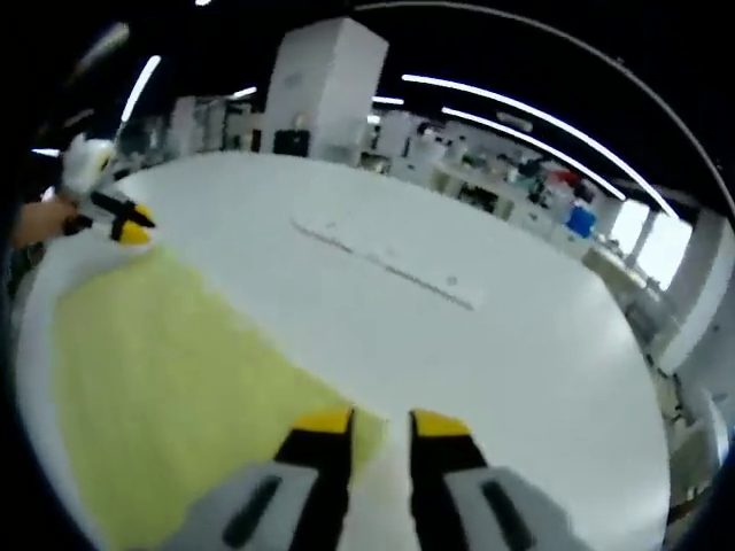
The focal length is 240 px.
Subtracting the depth of pixel [436, 362] from that of pixel [203, 203] gives 187mm.
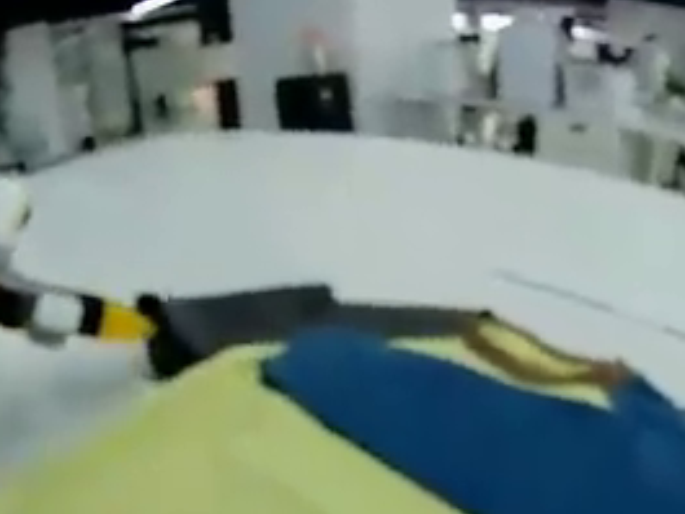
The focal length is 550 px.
Subtracting the depth of pixel [272, 450] from that of pixel [660, 133] gives 1804mm.
